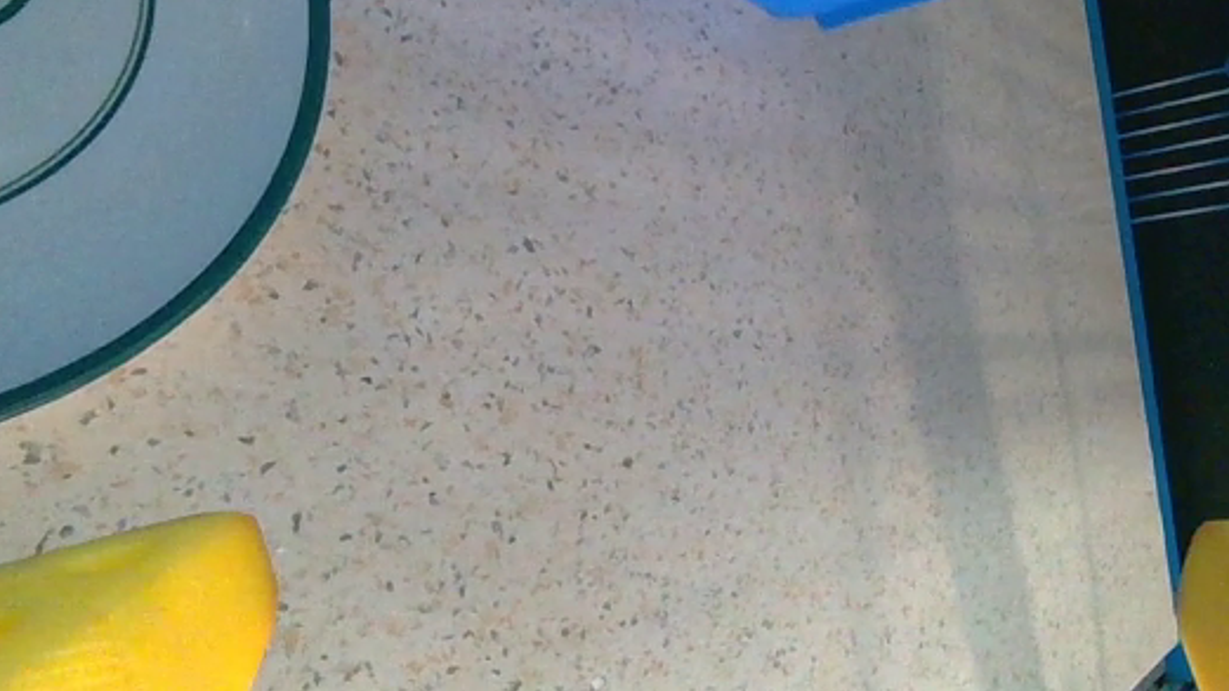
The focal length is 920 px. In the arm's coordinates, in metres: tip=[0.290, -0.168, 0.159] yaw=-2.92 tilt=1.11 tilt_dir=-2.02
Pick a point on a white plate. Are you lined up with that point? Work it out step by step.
White plate: pixel (74, 69)
Going straight down, the gripper lands at: (158, 539)
Offset right in the picture ~ -0.033 m
Offset up in the picture ~ 0.091 m
Picture right, in the arm's axes = (cos(yaw), sin(yaw)) = (cos(-2.92), sin(-2.92)) = (-0.976, -0.220)
Picture up, in the arm's axes = (-sin(yaw), cos(yaw)) = (0.220, -0.976)
Move = offset right * picture right + offset up * picture up = -0.033 * (-0.976, -0.220) + 0.091 * (0.220, -0.976) = (0.052, -0.082) m
New position = tip + move = (0.290, -0.168) + (0.052, -0.082) = (0.342, -0.250) m
Length of the move = sqrt(0.052**2 + (-0.082)**2) = 0.097 m
Lined up (within 0.02 m)? 0.097 >= 0.02, so no
